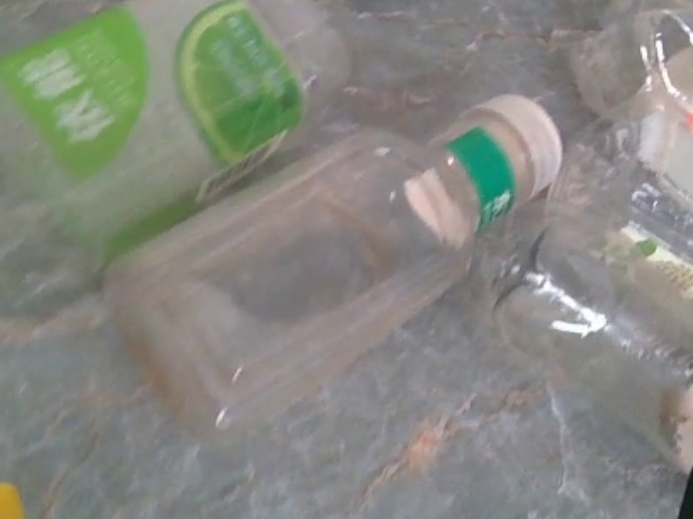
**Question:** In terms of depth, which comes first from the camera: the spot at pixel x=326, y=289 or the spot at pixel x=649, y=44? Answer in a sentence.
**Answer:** The spot at pixel x=326, y=289 is nearer the lens.

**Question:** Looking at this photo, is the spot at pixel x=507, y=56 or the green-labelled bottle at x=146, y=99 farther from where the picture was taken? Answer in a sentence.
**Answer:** The spot at pixel x=507, y=56 is the farther one.

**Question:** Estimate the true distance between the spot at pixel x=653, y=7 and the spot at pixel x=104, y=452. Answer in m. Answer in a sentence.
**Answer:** I get 0.262m.

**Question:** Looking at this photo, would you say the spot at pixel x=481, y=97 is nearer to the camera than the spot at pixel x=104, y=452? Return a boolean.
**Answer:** false

